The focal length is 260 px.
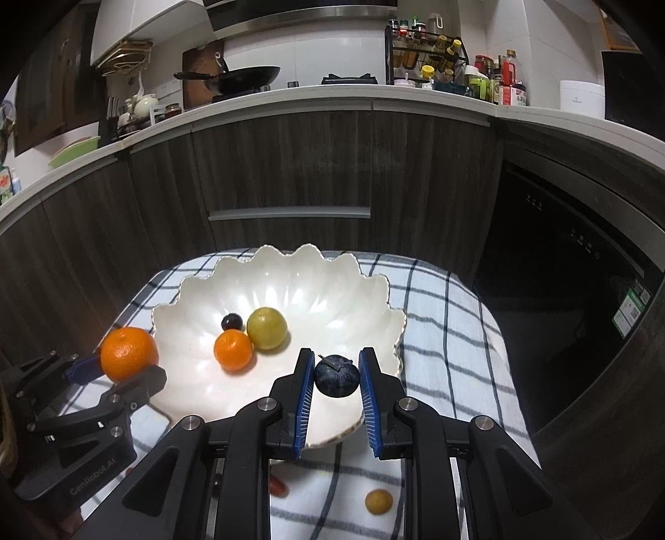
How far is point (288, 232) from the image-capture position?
33.44 inches

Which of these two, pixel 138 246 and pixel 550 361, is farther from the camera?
pixel 138 246

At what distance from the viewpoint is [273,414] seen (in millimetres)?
68

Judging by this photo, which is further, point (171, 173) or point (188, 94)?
point (188, 94)

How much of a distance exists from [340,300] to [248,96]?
2.154 feet

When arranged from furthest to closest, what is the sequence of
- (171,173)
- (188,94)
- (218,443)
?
1. (188,94)
2. (171,173)
3. (218,443)

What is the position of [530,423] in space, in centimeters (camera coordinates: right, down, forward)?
(45.8, 32.4, 40.5)

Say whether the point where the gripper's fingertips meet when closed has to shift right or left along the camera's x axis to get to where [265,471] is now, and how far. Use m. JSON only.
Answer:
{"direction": "left", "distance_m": 0.019}

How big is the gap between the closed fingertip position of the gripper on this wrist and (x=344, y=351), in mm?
151

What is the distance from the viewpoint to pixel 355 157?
2.216 ft

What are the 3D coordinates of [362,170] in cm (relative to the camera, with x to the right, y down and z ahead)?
(7.6, -34.1, 69.8)

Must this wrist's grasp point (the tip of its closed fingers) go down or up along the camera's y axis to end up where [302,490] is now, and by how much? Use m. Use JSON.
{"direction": "down", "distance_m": 0.135}

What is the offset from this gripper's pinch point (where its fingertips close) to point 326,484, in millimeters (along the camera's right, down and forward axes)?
(-9, 130, 39)

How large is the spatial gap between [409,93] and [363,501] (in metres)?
0.797

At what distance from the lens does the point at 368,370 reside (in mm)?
97

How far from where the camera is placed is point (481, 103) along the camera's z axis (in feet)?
1.606

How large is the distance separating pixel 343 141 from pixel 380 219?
0.275 m

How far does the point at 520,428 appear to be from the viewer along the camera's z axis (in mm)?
179

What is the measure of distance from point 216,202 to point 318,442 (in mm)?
864

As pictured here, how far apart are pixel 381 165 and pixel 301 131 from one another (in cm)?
25.4

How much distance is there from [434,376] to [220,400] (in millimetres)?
225

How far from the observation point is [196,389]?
23.1 centimetres

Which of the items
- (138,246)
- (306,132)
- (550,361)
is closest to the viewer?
(550,361)

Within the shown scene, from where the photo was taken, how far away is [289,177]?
731 mm

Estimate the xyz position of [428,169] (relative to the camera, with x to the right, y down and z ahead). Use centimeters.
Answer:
(27.3, -34.5, 66.7)

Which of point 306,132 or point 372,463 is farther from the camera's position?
point 306,132

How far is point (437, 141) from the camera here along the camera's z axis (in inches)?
24.03
